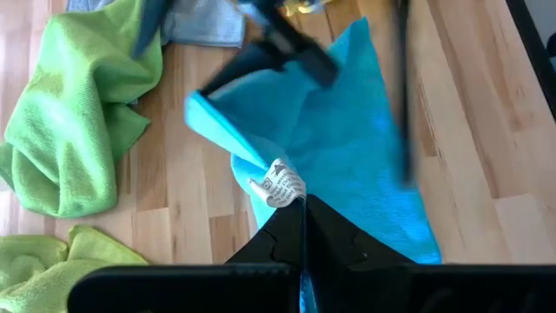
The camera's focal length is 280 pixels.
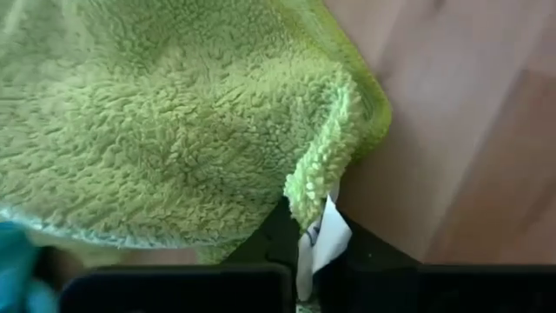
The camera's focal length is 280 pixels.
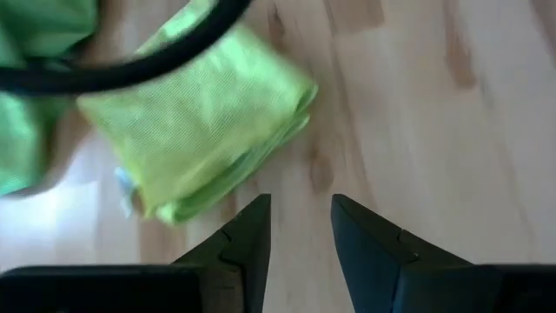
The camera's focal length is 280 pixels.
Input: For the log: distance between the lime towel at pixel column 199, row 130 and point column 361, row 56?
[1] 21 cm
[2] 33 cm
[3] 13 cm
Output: 3
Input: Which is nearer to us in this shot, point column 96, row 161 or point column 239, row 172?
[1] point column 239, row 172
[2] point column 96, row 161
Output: 1
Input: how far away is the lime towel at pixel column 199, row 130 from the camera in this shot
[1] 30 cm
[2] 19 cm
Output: 2
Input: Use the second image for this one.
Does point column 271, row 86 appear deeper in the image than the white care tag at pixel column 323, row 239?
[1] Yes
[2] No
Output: 1
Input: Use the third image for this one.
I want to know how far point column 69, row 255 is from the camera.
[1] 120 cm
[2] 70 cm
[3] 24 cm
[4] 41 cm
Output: 3
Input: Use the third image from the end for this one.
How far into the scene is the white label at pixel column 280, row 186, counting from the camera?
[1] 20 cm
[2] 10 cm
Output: 2
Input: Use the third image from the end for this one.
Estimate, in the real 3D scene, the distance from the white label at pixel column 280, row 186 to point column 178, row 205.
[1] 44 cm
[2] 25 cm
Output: 2
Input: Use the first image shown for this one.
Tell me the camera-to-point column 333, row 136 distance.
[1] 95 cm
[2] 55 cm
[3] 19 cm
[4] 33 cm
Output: 4
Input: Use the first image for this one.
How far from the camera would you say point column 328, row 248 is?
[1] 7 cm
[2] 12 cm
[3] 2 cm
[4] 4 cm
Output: 1
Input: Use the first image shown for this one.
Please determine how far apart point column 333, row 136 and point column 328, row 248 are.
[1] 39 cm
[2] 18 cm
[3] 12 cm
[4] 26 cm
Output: 4
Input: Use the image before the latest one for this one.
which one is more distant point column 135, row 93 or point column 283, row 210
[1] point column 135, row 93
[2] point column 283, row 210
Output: 1
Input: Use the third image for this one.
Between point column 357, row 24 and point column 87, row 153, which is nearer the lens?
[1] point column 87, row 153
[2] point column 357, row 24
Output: 2
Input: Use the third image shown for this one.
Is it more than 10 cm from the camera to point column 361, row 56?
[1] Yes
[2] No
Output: 1
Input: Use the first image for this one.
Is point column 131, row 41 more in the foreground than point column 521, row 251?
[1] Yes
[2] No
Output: 2
